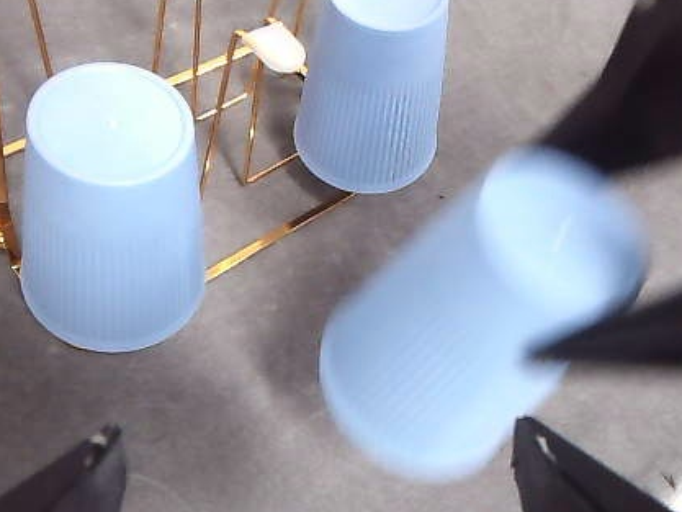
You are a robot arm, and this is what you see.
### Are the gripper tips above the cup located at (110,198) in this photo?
No.

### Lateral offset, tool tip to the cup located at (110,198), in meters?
Left 0.075 meters.

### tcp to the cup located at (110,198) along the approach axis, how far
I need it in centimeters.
14.6 centimeters.

